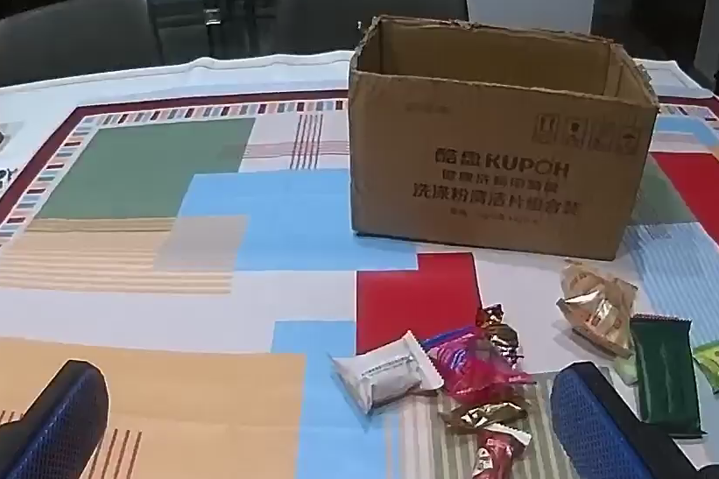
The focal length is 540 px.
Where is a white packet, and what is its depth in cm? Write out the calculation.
Pixel: (388, 373)
Endpoints: (379, 347), (397, 399)
Span in pixels = √((397 − 379)² + (399 − 347)²) = 55 px
Actual span ≈ 3.6 cm
Depth = focal length × actual span / span in pixels = 540 × 3.6 / 55 = 35.3 cm
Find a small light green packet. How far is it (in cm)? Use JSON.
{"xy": [716, 367], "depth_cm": 31.2}
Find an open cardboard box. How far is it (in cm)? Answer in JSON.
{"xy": [497, 152], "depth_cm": 38.5}
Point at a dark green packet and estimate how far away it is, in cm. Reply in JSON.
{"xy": [666, 377], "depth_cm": 30.5}
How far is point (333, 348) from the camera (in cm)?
37.7
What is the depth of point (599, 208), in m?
0.389
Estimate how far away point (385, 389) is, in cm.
32.5
